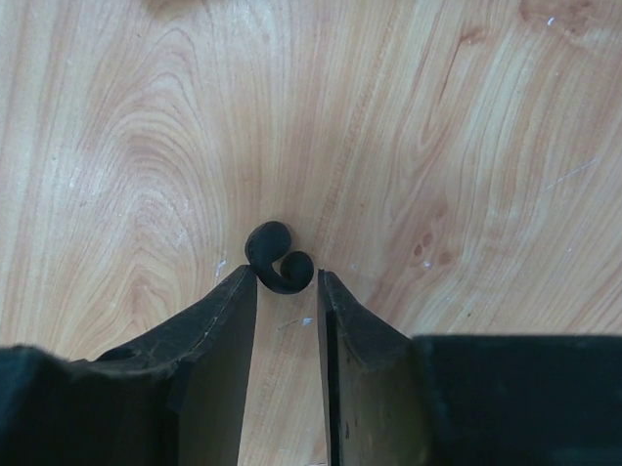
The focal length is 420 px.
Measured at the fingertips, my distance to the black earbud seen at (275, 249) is 0.4 in.
